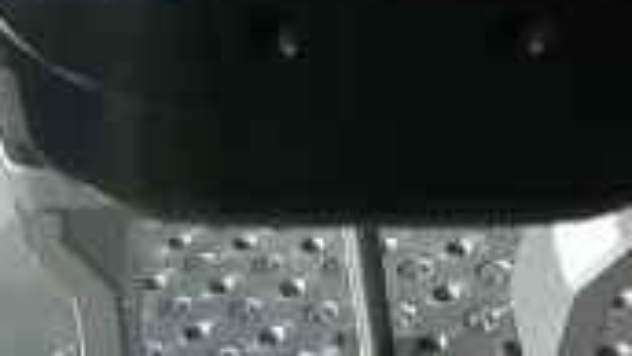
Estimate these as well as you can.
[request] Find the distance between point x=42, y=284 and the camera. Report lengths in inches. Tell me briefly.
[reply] About 12.2 inches from the camera.
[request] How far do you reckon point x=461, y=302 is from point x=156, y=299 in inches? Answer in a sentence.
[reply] I'd say 3.2 inches.
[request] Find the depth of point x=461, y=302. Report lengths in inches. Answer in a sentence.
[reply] That's 10.8 inches.
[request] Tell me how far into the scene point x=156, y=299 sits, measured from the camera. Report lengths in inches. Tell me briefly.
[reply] Somewhere near 11.6 inches.
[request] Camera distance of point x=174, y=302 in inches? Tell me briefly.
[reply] Approximately 11.5 inches.
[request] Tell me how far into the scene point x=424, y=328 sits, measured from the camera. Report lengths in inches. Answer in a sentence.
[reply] Its depth is about 10.5 inches.
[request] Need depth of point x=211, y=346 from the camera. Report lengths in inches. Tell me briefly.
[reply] Around 10.8 inches.
